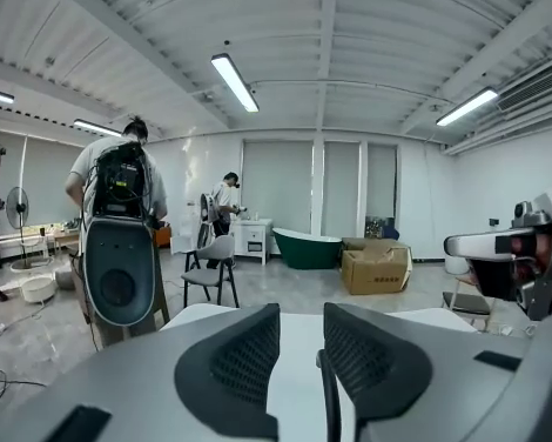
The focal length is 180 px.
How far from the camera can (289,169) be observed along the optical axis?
12.226ft

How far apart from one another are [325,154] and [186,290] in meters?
3.491

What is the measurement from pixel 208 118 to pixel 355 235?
4.031m

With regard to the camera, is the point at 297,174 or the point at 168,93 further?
the point at 297,174

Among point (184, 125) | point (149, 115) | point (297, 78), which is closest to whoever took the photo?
point (297, 78)

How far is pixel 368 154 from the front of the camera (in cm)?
339.8

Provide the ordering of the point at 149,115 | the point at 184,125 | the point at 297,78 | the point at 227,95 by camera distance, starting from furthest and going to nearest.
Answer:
the point at 184,125
the point at 149,115
the point at 227,95
the point at 297,78

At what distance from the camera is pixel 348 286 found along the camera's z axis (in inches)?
88.93

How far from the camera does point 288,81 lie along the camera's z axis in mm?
1908

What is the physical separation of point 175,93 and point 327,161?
3.159m

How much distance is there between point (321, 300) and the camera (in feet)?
6.690

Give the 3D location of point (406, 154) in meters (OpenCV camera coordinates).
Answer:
(2.791, -1.451, 3.082)

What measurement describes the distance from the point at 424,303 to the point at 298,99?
11.729 ft

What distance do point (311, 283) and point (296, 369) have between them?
206.2 centimetres

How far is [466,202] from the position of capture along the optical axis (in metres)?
2.561

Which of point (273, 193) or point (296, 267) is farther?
point (273, 193)

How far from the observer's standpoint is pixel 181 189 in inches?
159.54

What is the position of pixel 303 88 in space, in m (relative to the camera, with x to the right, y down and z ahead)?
(0.366, -2.015, 2.305)

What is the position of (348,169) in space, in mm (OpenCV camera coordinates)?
(1538, -1109, 3537)

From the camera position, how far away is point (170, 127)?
3825 mm

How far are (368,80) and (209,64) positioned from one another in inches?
84.66

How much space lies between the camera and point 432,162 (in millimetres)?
2958
